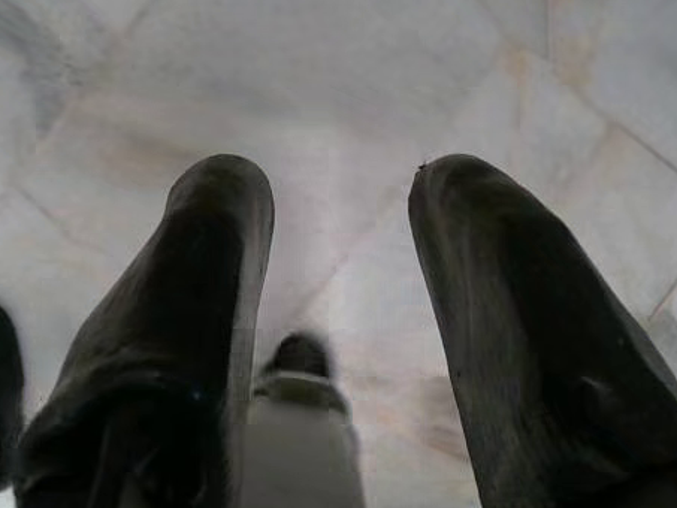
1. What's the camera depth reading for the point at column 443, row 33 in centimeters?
The point at column 443, row 33 sits about 66.3 cm away.
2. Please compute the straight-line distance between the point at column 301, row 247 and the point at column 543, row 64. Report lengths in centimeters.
That's roughly 33.8 cm.
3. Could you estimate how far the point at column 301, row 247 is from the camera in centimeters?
Maybe 65.1 cm.
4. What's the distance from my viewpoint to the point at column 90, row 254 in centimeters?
It's 63.5 cm away.
